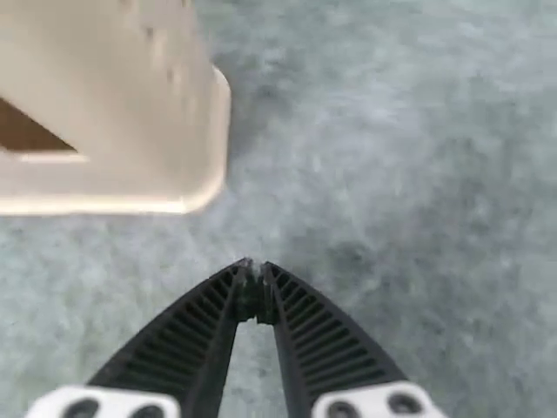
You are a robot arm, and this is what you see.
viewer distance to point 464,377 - 138 mm.
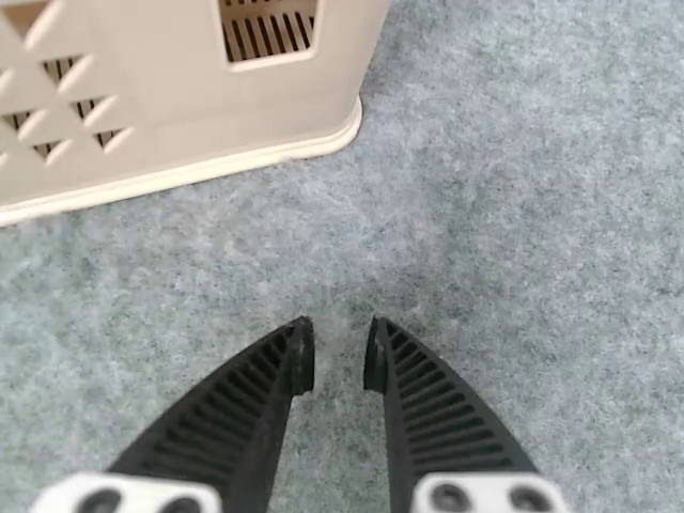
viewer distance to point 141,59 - 106 mm.
